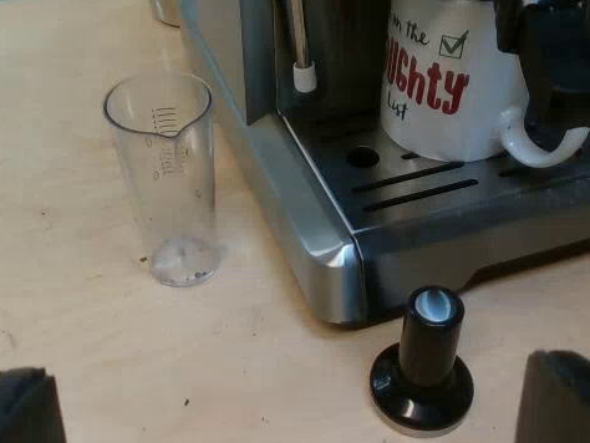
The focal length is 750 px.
Question: Let me know how far beyond the tamper at (423, 365) the point at (169, 301) sits along the viewing direction. (in inches) Answer in JSON.
Answer: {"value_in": 3}

Question: i need the depth for the point at (8, 46)
(in inches) Answer in JSON.
Answer: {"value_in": 24}

Question: Given the point at (254, 72) and the point at (415, 363), return the one farther from the camera. Answer in JSON.
Answer: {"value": "point at (254, 72)"}

Question: the camera and the white mug at (448, 79) less than 20 in apart? Answer in JSON.
Answer: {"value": true}

Question: From the viewpoint of this shot, is the point at (169, 288) under 30 in away? Answer in JSON.
Answer: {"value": true}

